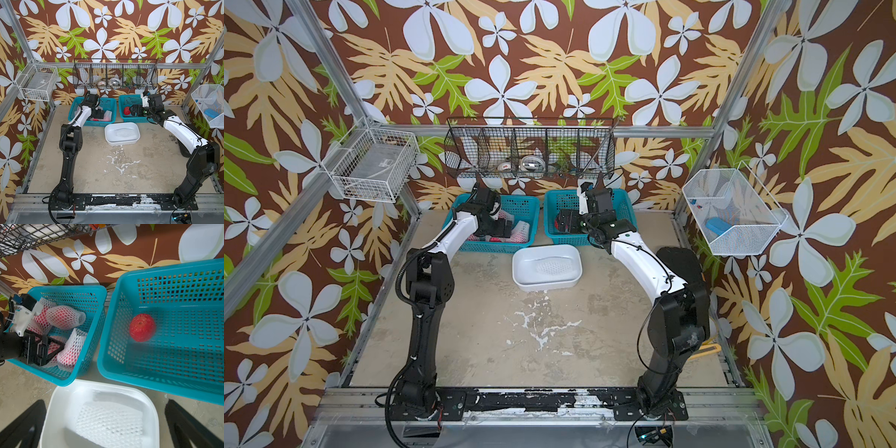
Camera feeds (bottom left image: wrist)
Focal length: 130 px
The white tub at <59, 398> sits 27.7 centimetres from the gripper's fingertips.
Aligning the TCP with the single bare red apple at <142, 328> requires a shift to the right.
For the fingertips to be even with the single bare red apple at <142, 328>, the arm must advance 21.7 centimetres.
